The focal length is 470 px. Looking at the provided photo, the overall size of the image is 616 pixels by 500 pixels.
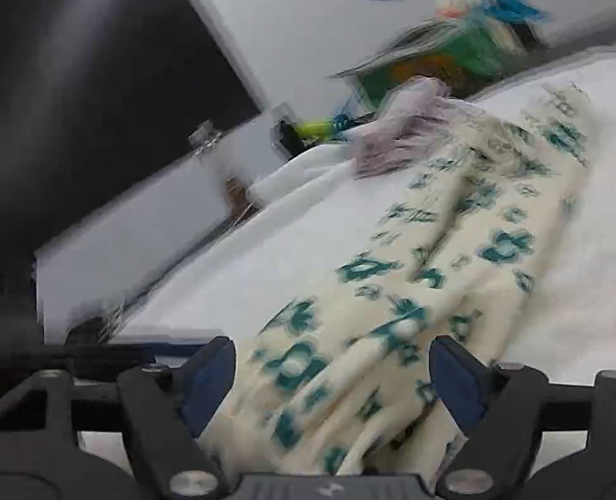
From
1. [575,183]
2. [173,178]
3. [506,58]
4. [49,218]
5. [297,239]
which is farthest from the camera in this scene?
[173,178]

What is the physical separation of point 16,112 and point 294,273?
5.711 ft

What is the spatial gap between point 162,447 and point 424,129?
0.560 metres

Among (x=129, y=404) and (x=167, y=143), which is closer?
(x=129, y=404)

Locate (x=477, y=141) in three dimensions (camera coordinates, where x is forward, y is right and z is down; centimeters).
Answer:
(36.1, 13.8, -8.9)

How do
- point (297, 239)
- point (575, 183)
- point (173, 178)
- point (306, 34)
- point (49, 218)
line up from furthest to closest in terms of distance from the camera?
1. point (306, 34)
2. point (173, 178)
3. point (49, 218)
4. point (297, 239)
5. point (575, 183)

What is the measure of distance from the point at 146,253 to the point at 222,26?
1.525 metres

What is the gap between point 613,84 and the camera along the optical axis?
429 mm

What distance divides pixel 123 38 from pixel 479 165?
6.909ft

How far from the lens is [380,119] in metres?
0.602

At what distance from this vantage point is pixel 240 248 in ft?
2.105

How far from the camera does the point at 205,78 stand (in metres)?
2.246

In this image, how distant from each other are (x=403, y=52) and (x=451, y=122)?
25.9 cm

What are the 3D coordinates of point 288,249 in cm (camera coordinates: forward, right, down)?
(55.1, -2.3, 0.0)

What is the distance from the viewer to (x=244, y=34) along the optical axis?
2801mm

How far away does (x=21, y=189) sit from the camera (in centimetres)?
162.1

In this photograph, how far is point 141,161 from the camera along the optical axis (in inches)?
78.25

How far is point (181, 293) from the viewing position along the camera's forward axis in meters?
0.610

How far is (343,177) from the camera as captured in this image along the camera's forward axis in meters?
0.678

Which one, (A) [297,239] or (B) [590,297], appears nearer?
(B) [590,297]

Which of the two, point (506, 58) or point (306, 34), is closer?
point (506, 58)

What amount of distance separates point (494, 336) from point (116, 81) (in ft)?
6.981

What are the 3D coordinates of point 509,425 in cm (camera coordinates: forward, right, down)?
(7.3, 3.5, 3.1)
